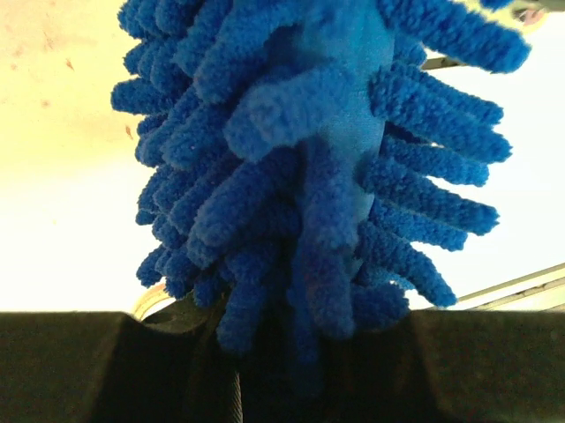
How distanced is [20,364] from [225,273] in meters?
0.050

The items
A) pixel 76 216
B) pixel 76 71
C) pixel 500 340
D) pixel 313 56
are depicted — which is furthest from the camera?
pixel 76 216

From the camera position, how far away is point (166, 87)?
8.1cm

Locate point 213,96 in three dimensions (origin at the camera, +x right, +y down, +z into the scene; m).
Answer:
(-0.014, -0.022, 0.067)

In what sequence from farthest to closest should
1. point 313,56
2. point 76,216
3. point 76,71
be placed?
point 76,216 > point 76,71 > point 313,56

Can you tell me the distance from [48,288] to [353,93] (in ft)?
1.063

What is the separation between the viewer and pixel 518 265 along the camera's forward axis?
339 mm

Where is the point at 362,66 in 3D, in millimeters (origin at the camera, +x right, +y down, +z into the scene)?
(15, -27, 65)

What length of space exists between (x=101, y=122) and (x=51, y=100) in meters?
0.039

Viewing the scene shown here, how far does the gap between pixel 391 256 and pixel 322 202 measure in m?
0.024

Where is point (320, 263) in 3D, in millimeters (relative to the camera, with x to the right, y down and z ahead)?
(7, 10, 66)

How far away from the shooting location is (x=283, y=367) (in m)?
0.078

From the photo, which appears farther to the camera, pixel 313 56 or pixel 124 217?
pixel 124 217

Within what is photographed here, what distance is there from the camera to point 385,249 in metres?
0.077

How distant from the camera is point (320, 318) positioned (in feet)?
0.207

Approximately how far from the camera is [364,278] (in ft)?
0.265

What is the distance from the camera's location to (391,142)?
8.0 cm

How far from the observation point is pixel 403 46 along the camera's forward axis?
0.074m

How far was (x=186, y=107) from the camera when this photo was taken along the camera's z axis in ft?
0.258

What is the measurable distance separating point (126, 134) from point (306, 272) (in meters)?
0.254

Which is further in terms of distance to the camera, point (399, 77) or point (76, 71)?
point (76, 71)

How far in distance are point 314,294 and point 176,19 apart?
0.218ft

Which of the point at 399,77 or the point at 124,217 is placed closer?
the point at 399,77
